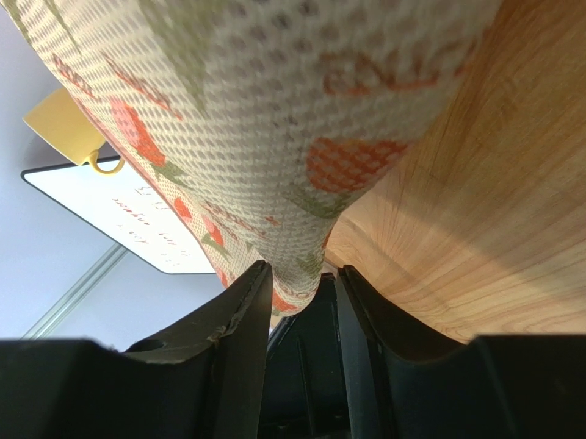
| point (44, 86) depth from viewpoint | 0.63m |
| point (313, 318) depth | 0.21m |
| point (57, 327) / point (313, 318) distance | 0.98m |
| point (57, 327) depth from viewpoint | 0.97m |
